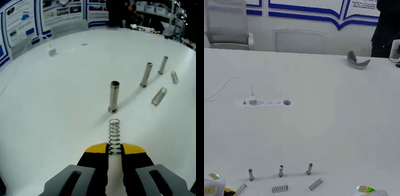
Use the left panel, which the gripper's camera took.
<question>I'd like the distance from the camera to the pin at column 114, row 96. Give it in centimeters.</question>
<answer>12.5 cm.</answer>
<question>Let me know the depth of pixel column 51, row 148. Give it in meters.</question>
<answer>0.119 m.</answer>
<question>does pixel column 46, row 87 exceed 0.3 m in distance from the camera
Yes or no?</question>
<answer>No.</answer>
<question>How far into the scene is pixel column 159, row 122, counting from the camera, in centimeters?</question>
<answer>13.3 cm.</answer>
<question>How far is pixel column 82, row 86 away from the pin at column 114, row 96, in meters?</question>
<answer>0.102 m.</answer>
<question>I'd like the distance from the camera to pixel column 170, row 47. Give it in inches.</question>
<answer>18.8 in.</answer>
